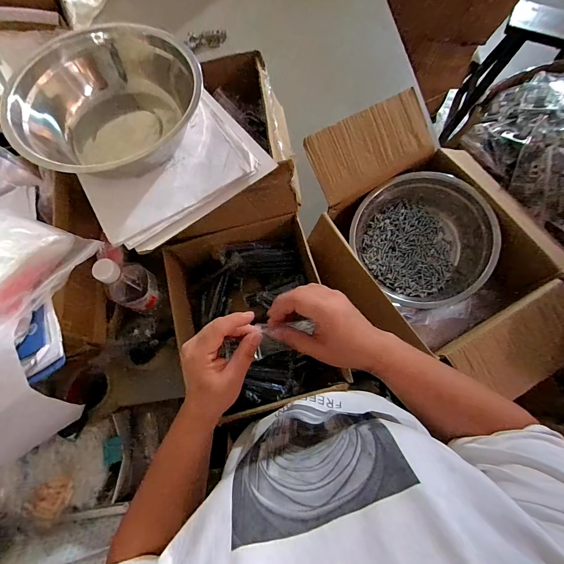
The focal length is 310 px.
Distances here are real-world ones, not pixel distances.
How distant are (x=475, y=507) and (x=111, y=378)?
55.9cm

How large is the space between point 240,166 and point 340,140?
217 mm

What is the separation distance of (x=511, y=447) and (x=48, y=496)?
66.7 cm

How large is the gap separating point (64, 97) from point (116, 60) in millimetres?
91

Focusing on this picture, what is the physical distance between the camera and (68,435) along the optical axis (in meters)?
0.533

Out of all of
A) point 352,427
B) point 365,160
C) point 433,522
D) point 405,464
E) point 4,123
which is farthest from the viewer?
point 365,160

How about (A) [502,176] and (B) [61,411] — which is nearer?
(B) [61,411]

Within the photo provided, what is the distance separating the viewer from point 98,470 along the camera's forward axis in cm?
54.4

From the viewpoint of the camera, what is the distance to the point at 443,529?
8.45 inches

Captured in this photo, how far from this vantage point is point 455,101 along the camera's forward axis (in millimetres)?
1850

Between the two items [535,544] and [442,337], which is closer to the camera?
[535,544]

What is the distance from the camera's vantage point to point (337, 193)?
0.571 meters

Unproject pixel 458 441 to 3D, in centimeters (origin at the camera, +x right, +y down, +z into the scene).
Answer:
(18.6, 16.9, 33.1)

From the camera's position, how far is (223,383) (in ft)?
1.079

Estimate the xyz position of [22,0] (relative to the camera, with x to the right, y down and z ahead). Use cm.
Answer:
(-50.4, -54.6, 60.9)

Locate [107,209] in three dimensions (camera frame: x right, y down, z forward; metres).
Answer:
(-0.254, -0.106, 0.457)

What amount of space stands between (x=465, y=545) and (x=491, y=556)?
0.014 meters

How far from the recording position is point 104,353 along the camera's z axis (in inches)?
21.87

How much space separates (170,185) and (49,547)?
23.56 inches

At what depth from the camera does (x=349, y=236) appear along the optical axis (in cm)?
59.8

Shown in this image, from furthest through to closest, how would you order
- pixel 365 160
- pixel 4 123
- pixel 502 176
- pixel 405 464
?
pixel 502 176, pixel 365 160, pixel 4 123, pixel 405 464

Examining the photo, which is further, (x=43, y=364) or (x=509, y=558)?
(x=43, y=364)

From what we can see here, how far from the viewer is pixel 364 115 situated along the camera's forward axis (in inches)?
21.81
